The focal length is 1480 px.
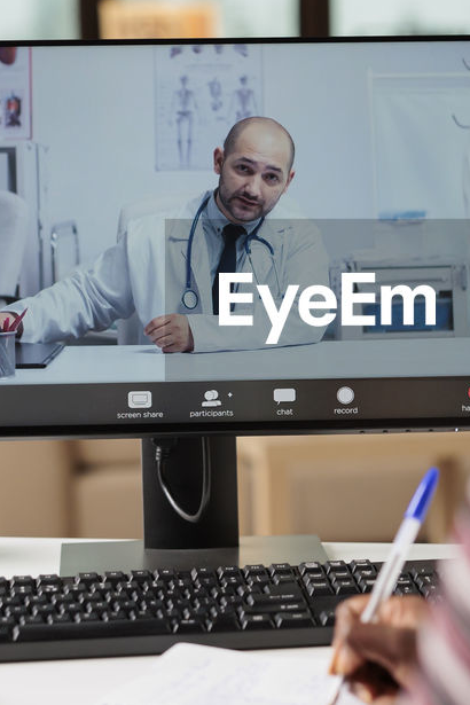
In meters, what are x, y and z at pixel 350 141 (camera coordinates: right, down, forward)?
(0.10, -0.19, 1.32)

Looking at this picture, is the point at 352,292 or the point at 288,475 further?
the point at 288,475

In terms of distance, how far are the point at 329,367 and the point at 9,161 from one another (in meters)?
0.34

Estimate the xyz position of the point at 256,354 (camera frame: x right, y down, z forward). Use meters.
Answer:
(0.02, 0.00, 1.33)

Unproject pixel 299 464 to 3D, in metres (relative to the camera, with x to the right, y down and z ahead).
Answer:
(0.16, 0.27, 3.57)

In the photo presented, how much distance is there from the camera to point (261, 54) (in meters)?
1.32

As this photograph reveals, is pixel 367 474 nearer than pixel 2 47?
No

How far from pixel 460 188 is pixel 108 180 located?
1.03 feet

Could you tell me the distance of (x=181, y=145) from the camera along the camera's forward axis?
4.34 feet

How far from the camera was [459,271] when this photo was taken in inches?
52.0

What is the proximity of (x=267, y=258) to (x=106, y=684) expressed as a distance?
1.47 ft

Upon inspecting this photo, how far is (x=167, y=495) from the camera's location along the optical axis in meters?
1.38

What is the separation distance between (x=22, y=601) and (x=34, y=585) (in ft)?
0.13

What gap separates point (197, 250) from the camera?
4.34ft

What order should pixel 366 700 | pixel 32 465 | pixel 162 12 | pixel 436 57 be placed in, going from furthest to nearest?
pixel 162 12 → pixel 32 465 → pixel 436 57 → pixel 366 700

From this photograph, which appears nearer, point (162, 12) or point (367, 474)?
point (367, 474)

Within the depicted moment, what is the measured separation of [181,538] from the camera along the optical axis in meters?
1.38

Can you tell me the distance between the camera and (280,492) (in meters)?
2.90

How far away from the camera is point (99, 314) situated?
1327 mm

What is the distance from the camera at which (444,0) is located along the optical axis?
5.02 meters

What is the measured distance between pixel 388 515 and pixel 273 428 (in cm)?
246

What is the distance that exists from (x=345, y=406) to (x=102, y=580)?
11.4 inches

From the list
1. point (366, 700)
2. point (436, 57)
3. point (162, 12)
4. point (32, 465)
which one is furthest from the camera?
point (162, 12)
